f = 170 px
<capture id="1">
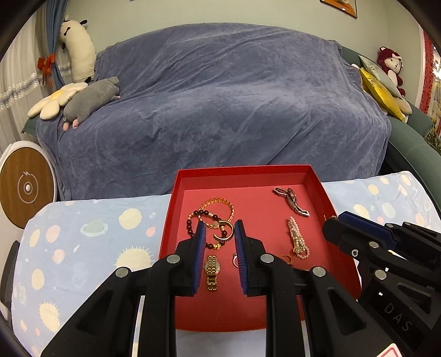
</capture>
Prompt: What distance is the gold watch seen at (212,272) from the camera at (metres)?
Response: 0.201

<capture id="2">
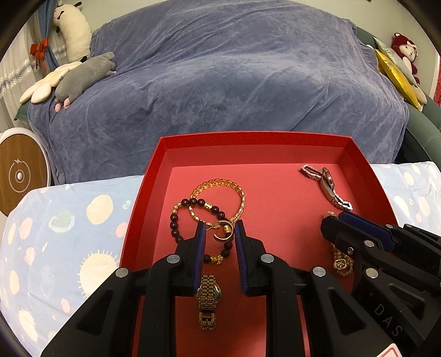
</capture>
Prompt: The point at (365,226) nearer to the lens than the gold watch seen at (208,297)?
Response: yep

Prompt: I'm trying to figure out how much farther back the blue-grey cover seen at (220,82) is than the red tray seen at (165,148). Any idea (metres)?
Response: 0.321

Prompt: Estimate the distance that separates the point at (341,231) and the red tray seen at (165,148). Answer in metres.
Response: 0.193

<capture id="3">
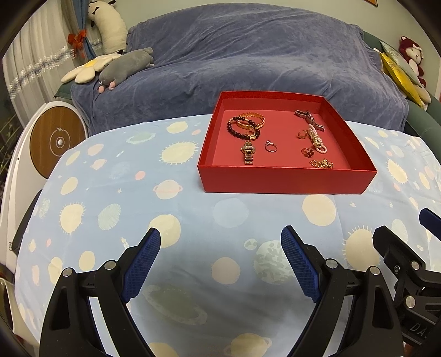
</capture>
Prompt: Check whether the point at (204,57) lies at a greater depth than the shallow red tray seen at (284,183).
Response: yep

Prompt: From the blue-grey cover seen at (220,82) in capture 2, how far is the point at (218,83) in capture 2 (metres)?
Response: 0.007

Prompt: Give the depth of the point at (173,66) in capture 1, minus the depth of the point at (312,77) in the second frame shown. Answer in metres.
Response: 0.333

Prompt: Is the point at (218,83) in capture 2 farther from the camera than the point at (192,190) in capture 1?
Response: yep

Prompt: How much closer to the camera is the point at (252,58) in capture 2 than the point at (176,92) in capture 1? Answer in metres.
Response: 0.227

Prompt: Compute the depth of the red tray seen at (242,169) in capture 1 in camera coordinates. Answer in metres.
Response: 0.288

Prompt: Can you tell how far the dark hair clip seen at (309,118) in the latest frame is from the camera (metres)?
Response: 0.310

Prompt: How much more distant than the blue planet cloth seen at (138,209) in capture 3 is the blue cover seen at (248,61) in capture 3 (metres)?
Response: 0.498

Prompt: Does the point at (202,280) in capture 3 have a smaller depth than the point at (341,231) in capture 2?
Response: nope

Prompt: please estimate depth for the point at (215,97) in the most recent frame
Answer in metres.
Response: 0.736

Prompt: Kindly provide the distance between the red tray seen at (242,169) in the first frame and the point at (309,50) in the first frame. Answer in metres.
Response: 1.297

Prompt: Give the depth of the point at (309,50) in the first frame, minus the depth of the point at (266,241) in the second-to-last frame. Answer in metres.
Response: 0.701

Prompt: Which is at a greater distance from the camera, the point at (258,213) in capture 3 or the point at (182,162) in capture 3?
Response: point at (182,162) in capture 3

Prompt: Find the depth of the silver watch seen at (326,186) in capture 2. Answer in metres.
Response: 0.172

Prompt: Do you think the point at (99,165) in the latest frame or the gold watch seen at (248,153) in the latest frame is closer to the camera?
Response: gold watch seen at (248,153) in the latest frame

